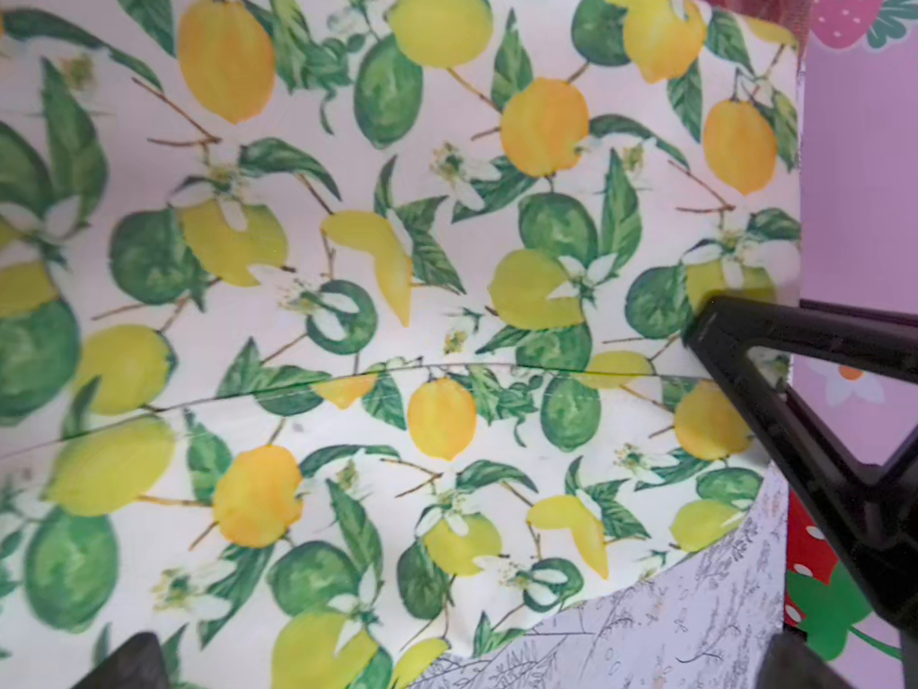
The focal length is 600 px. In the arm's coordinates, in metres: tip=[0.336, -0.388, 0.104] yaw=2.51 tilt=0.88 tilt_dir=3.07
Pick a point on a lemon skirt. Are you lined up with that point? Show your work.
Lemon skirt: at (194, 213)
Going straight down, the gripper lands at: (235, 535)
Offset right in the picture ≈ -0.010 m
Offset up in the picture ≈ 0.072 m
Picture right, in the arm's axes = (cos(yaw), sin(yaw)) = (cos(2.51), sin(2.51)) = (-0.807, 0.590)
Picture up, in the arm's axes = (-sin(yaw), cos(yaw)) = (-0.590, -0.807)
Move = offset right × picture right + offset up × picture up = -0.010 × (-0.807, 0.590) + 0.072 × (-0.590, -0.807) = (-0.034, -0.064) m
Target = tip + move = (0.336, -0.388) + (-0.034, -0.064) = (0.302, -0.452) m
Distance to move = √((-0.034)² + (-0.064)²) = 0.072 m
Lined up (within 0.02 m)? 0.072 ≥ 0.02, so no
